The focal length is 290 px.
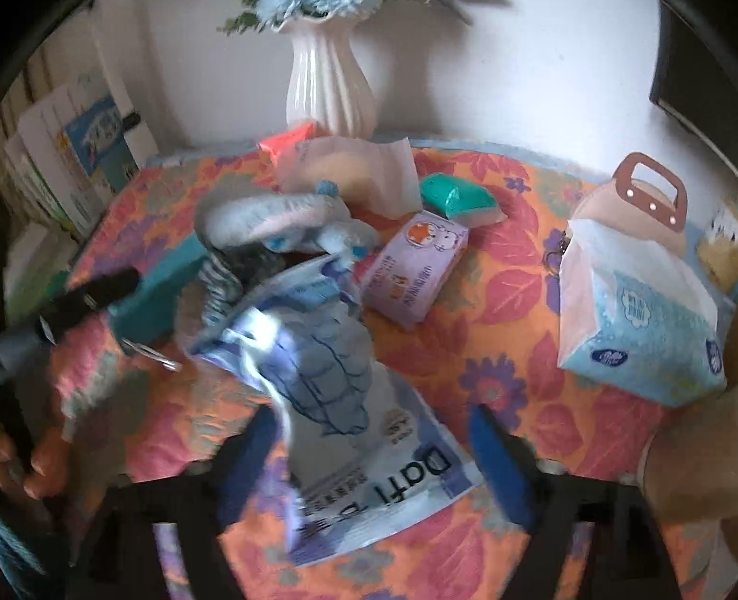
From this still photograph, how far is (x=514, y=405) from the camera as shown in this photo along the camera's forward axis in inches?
5.22

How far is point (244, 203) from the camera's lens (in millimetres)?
149

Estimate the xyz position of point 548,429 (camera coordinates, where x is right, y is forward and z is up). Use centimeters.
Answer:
(9.6, 12.2, -6.6)

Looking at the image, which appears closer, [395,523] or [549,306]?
[395,523]

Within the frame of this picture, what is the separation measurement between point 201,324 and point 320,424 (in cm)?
9.1

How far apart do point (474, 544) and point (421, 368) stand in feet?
0.319

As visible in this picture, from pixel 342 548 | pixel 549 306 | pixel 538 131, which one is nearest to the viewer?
pixel 342 548

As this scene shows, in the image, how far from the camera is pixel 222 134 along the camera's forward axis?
1.256 ft

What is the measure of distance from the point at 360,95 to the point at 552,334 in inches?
10.14

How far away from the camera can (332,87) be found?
0.697 ft

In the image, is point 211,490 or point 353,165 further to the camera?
point 353,165

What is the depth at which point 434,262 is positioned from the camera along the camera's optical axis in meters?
0.169

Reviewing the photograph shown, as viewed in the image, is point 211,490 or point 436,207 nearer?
point 211,490

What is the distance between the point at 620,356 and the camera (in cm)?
10.4

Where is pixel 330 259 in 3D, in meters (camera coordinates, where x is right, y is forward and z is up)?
(-0.018, 0.139, 0.020)

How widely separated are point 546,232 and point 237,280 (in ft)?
0.765

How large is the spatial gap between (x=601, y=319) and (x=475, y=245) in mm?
114

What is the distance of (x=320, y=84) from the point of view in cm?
20.9

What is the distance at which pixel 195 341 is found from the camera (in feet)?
0.428

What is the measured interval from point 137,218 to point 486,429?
433mm

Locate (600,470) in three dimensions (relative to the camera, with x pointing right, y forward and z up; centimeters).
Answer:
(12.9, 10.1, -8.9)

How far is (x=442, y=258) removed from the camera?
0.560ft

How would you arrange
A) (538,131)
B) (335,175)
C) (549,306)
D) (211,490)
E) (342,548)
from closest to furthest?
1. (211,490)
2. (342,548)
3. (549,306)
4. (335,175)
5. (538,131)
